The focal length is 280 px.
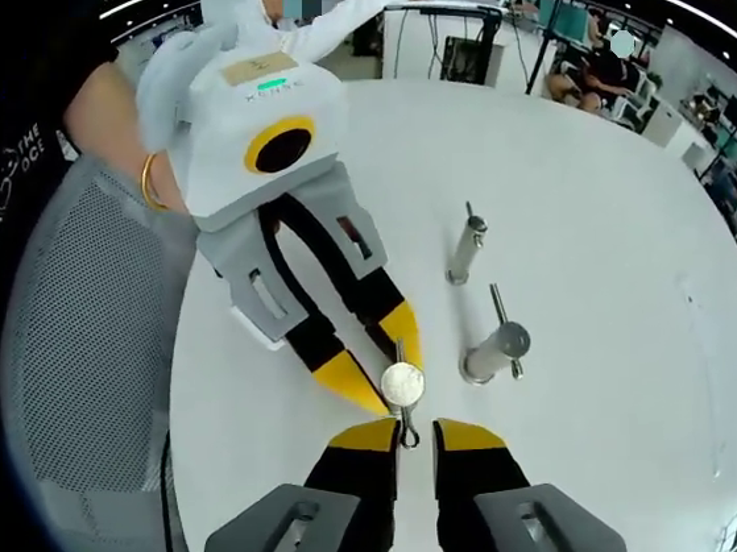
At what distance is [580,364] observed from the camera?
0.17 meters

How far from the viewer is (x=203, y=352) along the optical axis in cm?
19.4

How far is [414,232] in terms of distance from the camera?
23.8cm

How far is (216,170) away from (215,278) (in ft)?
0.58

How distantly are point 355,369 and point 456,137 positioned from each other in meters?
0.31

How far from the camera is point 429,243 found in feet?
0.76

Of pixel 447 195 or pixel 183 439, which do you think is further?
pixel 447 195

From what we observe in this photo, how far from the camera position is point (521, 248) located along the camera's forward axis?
225 millimetres

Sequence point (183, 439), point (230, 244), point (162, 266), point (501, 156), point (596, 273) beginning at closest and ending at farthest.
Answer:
1. point (230, 244)
2. point (183, 439)
3. point (596, 273)
4. point (162, 266)
5. point (501, 156)

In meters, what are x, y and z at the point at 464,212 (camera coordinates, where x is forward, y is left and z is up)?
(0.248, -0.089, 0.061)

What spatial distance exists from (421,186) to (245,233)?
0.639 ft

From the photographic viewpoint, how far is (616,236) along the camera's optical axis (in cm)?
23.0

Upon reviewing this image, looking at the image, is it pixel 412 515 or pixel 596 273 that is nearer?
pixel 412 515

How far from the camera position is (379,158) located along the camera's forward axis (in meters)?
0.29

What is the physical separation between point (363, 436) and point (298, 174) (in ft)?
0.38

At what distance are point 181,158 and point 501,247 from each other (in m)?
0.24

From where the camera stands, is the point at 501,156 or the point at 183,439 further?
the point at 501,156

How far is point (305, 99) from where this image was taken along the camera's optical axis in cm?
7.6

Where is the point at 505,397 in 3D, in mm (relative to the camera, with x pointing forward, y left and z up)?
(163, -93, -84)

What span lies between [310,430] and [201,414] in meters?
0.09

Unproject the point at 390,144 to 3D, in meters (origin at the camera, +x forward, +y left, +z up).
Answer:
(0.309, -0.023, 0.159)

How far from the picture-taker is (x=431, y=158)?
29.2 cm

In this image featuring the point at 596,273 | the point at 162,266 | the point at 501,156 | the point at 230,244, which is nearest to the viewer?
the point at 230,244
